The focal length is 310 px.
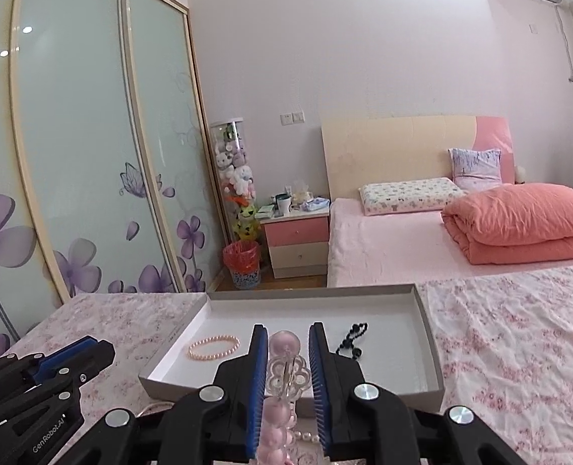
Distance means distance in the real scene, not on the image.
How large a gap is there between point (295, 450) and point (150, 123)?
5.922 ft

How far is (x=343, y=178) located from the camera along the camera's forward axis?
2.203 meters

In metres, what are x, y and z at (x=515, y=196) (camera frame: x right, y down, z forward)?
(0.956, -0.170, 1.042)

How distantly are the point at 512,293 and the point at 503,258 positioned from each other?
0.801 metres

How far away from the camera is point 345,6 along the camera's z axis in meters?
1.865

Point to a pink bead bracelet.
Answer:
(276,424)

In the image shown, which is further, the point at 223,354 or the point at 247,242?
the point at 247,242

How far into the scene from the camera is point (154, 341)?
42.6 centimetres

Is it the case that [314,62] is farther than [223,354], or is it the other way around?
[314,62]

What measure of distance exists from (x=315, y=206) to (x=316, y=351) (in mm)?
2039

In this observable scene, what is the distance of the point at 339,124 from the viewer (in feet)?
6.964

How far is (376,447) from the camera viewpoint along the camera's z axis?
0.052 meters

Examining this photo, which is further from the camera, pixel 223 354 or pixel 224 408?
pixel 223 354

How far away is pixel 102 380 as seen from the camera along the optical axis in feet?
1.124

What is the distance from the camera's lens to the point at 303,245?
2113mm

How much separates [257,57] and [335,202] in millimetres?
1257

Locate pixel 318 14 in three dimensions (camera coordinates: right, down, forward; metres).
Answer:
(0.236, -1.659, 1.921)

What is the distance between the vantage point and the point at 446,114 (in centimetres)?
199.8
